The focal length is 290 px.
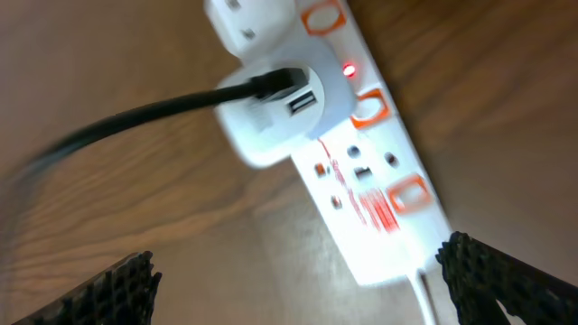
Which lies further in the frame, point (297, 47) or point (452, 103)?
point (452, 103)

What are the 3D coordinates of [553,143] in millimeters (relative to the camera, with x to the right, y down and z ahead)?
(147, -9, 159)

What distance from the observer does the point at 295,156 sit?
0.177 metres

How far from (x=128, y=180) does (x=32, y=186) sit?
5.08 inches

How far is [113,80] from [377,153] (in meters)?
0.211

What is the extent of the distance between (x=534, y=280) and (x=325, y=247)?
160mm

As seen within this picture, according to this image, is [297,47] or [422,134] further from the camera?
[422,134]

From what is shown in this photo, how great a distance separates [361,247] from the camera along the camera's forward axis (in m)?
0.180

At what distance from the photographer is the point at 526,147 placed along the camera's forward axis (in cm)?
16.3

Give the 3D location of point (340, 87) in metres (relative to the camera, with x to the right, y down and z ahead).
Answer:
(0.024, -0.033, 0.131)

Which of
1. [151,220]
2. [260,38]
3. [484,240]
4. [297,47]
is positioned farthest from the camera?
[151,220]

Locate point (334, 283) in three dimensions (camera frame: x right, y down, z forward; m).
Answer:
(0.037, 0.094, 0.224)

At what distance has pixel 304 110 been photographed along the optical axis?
0.134m

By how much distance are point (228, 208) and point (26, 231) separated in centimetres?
26.1

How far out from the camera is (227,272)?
0.828ft

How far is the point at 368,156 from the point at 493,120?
0.245 ft

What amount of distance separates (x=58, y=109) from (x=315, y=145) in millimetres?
241

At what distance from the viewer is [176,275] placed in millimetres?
271

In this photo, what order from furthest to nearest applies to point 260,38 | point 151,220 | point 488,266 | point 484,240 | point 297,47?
point 151,220 > point 484,240 > point 260,38 > point 297,47 > point 488,266

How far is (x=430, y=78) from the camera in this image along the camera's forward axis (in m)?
0.168

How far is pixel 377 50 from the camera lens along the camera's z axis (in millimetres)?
172

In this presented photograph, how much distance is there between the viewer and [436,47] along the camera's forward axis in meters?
0.163
